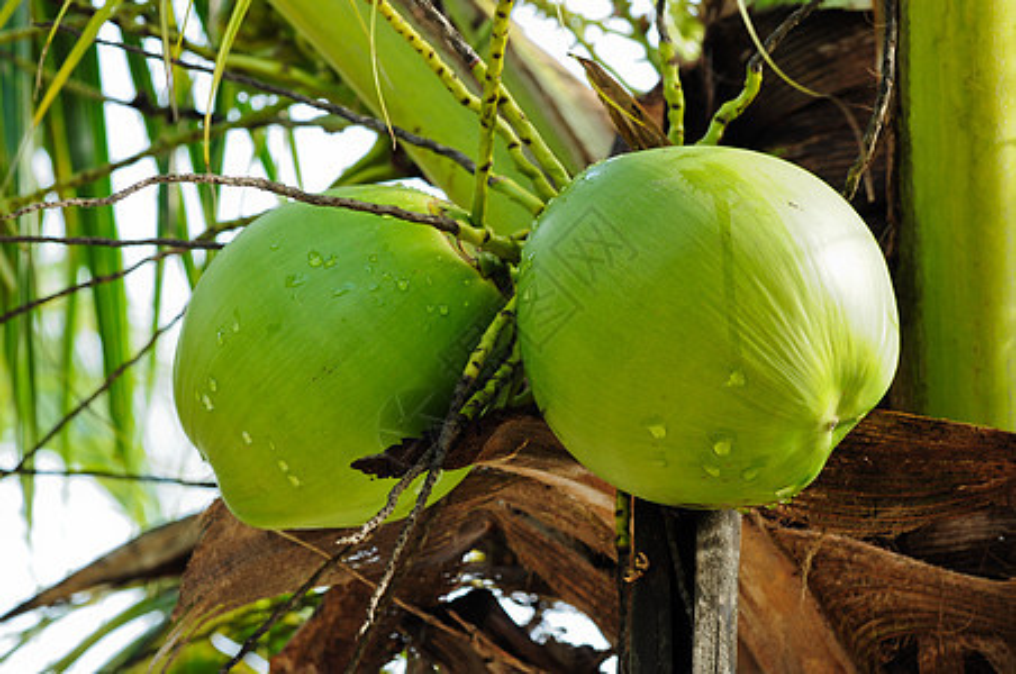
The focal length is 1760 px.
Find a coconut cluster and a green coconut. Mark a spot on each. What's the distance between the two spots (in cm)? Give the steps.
Coconut cluster: at (605, 324), depth ≈ 87.6 cm
Green coconut: at (704, 324), depth ≈ 85.7 cm
Difference across the image ≈ 4.7 cm
Depth difference = 87.6 - 85.7 = 1.9 cm
Distance = √(difference across the image² + depth difference²) = √(4.7² + 1.9²) = 5.1 cm
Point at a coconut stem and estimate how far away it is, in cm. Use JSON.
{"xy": [733, 106], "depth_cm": 99.6}
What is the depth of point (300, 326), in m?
0.977
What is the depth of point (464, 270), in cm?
102.5
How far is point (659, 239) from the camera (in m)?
0.875
